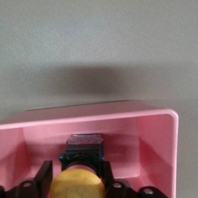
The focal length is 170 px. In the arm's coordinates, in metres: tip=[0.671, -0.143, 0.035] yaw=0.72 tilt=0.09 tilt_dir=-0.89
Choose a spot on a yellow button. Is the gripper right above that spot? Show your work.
Yellow button: pixel (78, 190)
Where the gripper would land: (77, 171)
Error right in the picture: about 0.003 m
Error up in the picture: about 0.014 m (measured in the arm's xy plane; from this camera angle, the point appears below the landing spot)
Picture right, in the arm's axes = (cos(yaw), sin(yaw)) = (cos(0.72), sin(0.72)) = (0.752, 0.659)
Picture up, in the arm's axes = (-sin(yaw), cos(yaw)) = (-0.659, 0.752)
Move = error right * picture right + error up * picture up = 0.003 * (0.752, 0.659) + 0.014 * (-0.659, 0.752) = (-0.007, 0.013) m
Target = tip + move = (0.671, -0.143) + (-0.007, 0.013) = (0.664, -0.130) m
Distance to move = sqrt((-0.007)^2 + 0.013^2) = 0.015 m
Lined up (within 0.02 m)? 0.015 < 0.02, so yes
